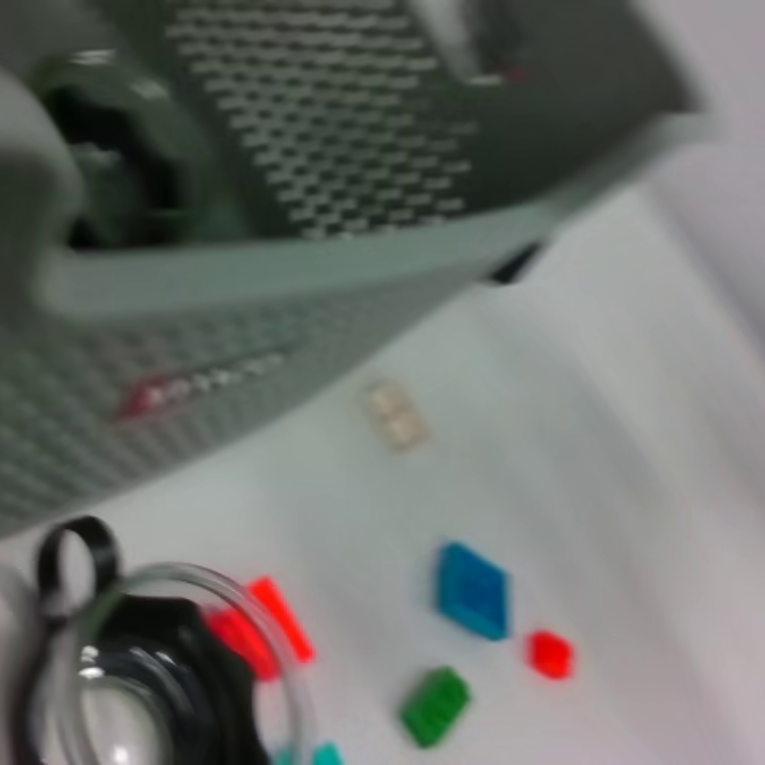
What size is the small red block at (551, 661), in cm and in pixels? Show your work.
Real span ≈ 2.0 cm
Edge pixels: (551, 633), (551, 678)
Apparent span = 678 - 633 = 45 px
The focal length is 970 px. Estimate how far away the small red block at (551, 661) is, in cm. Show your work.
Distance from the camera = focal length * real span / apparent span = 970 * 2.0 / 45 = 43.1 cm
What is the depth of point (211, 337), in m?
0.212
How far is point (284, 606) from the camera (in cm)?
34.2
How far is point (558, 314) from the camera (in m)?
0.659
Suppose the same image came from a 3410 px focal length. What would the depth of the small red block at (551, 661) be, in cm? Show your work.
Distance from the camera = focal length * real span / apparent span = 3410 * 2.0 / 45 = 151.6 cm
